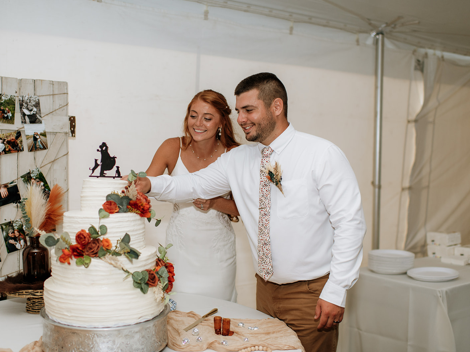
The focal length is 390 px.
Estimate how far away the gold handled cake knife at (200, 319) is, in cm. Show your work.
Opposite edges: (184, 330), (217, 308)
True span parallel to the image plane ≈ 18.6 cm
Apparent span = √((217 − 184)² + (330 − 308)²) = 40 px
Distance = focal length × true span / apparent span = 390 × 18.6 / 40 = 181.4 cm
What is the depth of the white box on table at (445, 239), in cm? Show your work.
Opposite edges: (426, 238), (461, 239)
True span parallel to the image plane ≈ 36.1 cm
Apparent span = √((461 − 426)² + (239 − 238)²) = 35 px
Distance = focal length × true span / apparent span = 390 × 36.1 / 35 = 402.3 cm
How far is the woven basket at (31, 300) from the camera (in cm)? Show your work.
Opposite edges: (6, 293), (43, 292)
True span parallel to the image plane ≈ 19.1 cm
Apparent span = √((43 − 6)² + (293 − 292)²) = 37 px
Distance = focal length × true span / apparent span = 390 × 19.1 / 37 = 201.3 cm
